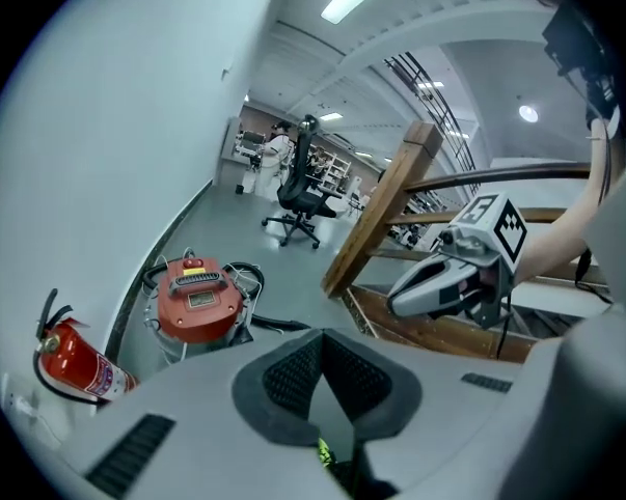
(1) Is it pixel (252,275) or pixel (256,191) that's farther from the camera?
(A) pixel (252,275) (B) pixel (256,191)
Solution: (B) pixel (256,191)
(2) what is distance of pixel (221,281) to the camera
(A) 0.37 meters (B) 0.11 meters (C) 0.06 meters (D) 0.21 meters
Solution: (A) 0.37 meters
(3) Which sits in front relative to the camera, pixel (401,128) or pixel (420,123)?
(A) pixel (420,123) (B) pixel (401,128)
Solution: (A) pixel (420,123)
